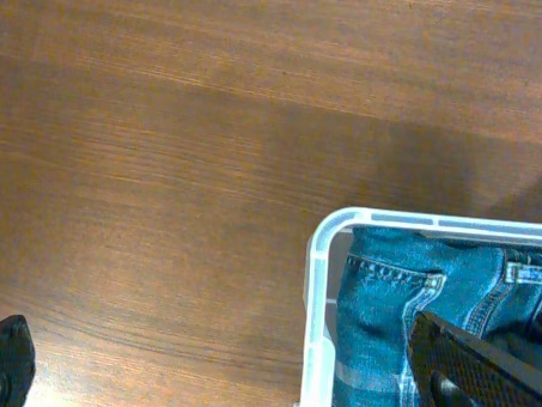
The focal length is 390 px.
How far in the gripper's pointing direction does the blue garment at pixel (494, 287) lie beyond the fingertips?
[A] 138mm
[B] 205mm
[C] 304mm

A

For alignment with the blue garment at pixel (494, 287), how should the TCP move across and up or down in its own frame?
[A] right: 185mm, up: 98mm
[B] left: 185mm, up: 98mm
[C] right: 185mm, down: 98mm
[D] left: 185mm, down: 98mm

C

